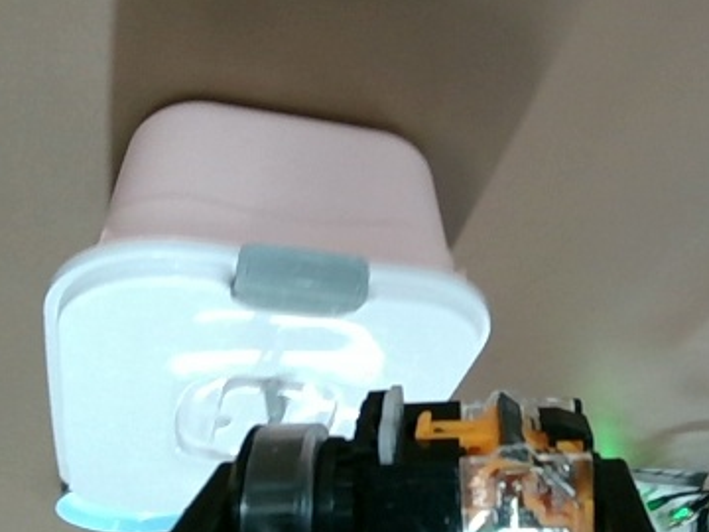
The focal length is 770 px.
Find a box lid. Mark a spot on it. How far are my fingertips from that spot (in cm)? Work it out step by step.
Where the fingertips would meet: pixel (421, 489), depth ≈ 16.4 cm
Box lid: pixel (184, 345), depth ≈ 40.5 cm
Ahead = object depth - fingertip depth = 40.5 - 16.4 = 24.1 cm
Right of the fingertips ≈ -14.2 cm
Down from the fingertips ≈ 1.2 cm
Distance = √(ahead² + right² + down²) = √(24.1² + (-14.2)² + 1.2²) = 28.0 cm
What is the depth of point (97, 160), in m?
0.504
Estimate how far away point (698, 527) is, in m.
1.121
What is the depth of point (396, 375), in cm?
46.2
